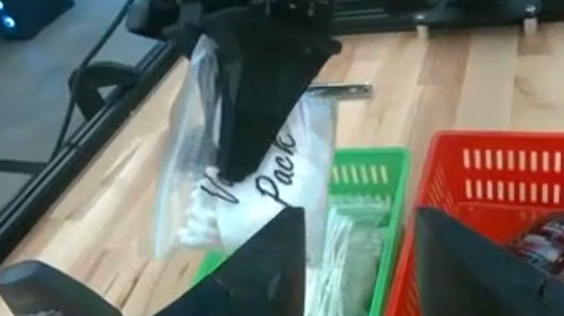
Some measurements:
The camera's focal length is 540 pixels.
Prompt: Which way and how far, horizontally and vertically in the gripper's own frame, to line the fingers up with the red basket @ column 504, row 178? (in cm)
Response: Right: 11.4 cm and down: 9.4 cm.

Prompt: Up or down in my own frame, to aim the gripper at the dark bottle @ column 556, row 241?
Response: Down.

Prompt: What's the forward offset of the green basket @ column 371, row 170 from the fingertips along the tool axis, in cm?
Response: 24.6 cm.

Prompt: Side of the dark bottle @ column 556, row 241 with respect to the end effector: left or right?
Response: Right.

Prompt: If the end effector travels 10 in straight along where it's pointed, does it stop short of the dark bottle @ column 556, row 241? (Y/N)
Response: N.

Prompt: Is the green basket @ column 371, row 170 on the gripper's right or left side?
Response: Right.

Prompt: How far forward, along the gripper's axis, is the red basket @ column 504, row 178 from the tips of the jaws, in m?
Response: 0.234 m.

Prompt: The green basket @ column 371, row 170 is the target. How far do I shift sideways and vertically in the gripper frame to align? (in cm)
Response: Right: 2.6 cm and down: 9.3 cm.

